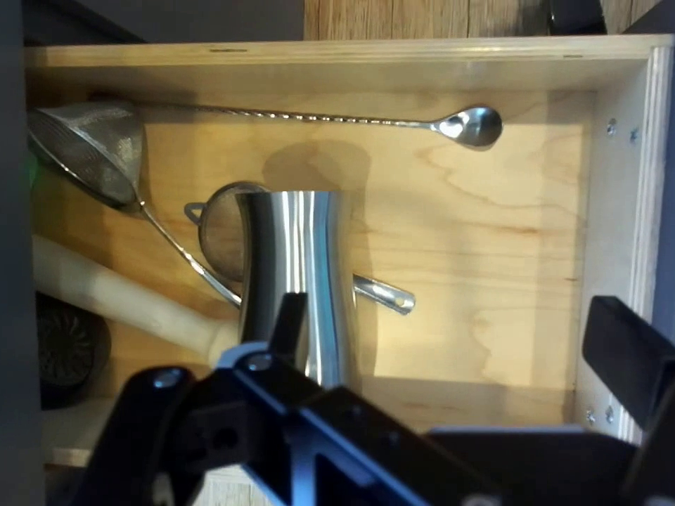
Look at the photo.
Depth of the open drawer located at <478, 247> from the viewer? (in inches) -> 15
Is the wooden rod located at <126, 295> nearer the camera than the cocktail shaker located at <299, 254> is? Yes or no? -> no
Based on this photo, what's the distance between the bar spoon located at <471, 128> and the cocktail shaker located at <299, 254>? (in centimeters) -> 15
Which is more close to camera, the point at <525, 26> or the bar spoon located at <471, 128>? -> bar spoon located at <471, 128>
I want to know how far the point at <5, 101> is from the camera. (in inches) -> 11
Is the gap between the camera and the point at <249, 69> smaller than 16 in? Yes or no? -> yes
